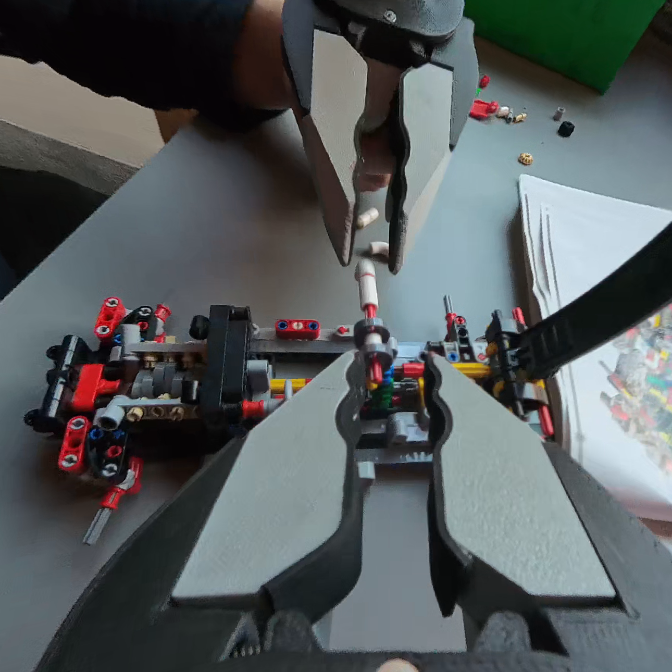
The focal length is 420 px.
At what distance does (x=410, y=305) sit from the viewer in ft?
0.890

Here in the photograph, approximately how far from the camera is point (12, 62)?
1698 mm

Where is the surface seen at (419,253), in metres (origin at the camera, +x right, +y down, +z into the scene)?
(0.062, -0.054, 0.298)

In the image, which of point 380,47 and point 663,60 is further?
point 663,60

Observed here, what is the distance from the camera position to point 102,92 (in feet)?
1.318

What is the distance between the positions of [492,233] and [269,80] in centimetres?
18.6

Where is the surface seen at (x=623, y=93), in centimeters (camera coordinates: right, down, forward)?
(31.9, -26.0, 46.0)

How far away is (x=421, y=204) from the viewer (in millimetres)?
203

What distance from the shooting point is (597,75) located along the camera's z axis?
443 mm

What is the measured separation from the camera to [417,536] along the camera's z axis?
0.611 feet

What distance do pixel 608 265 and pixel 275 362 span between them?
24.3cm

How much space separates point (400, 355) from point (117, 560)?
16.8 centimetres

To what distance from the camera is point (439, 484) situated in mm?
78

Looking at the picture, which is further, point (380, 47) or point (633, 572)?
point (380, 47)

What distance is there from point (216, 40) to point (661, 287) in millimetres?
320

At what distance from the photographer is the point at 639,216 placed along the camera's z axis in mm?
335

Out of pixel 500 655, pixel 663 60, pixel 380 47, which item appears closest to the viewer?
pixel 500 655

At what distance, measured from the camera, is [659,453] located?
0.189 meters

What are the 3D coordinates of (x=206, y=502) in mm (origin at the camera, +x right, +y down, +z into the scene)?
(-23, 32, 79)

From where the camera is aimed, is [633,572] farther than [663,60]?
No

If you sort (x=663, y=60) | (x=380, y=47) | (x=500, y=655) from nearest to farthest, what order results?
(x=500, y=655) < (x=380, y=47) < (x=663, y=60)

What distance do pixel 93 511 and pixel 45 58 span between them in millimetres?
365

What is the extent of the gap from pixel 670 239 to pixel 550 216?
0.646ft
